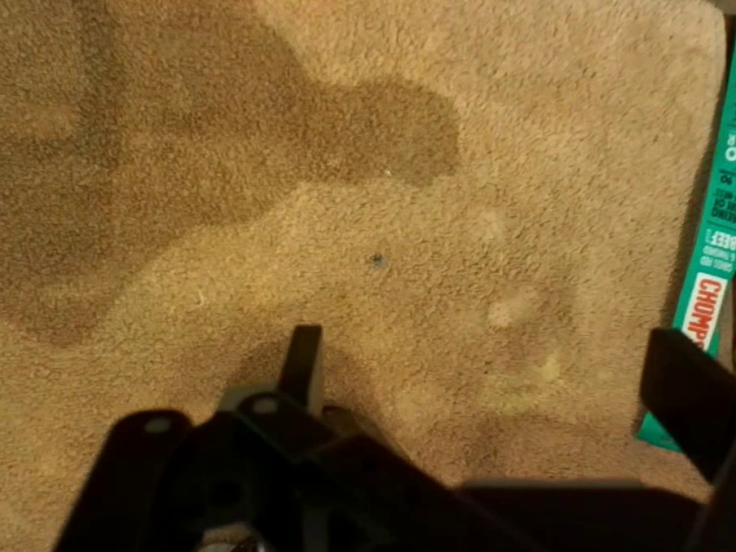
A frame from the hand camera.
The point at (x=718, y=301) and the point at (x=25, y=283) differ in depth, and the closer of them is the point at (x=25, y=283).
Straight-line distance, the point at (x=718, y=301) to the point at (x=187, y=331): 288 mm.
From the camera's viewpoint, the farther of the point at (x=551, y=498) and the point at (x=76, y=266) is the point at (x=76, y=266).
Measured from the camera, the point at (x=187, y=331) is 289 mm away.
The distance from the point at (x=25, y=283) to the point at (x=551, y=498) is 258 mm.
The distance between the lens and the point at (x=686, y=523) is 87 mm.
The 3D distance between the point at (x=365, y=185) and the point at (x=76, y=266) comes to 141 mm.
